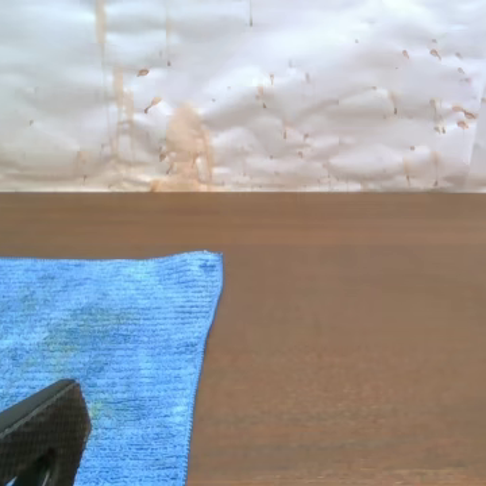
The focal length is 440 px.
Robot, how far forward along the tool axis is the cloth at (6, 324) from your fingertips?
211 mm

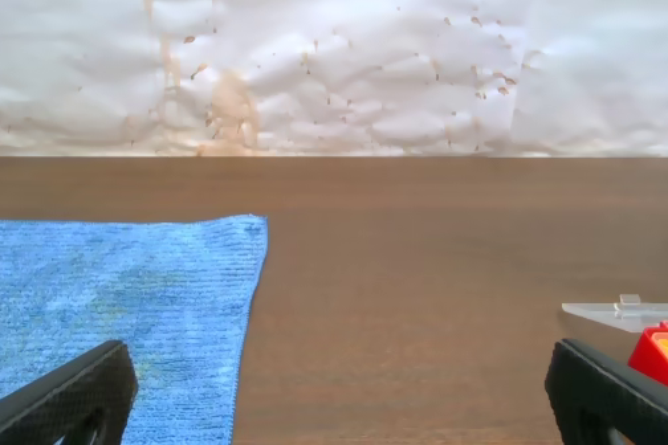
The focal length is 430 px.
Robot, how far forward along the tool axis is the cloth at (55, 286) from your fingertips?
212 mm

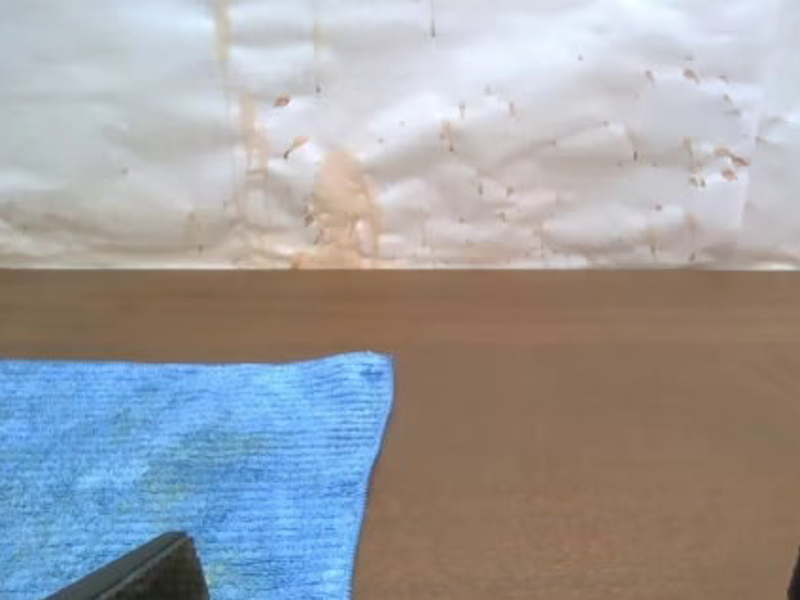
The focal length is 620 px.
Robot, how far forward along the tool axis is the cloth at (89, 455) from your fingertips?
212 mm

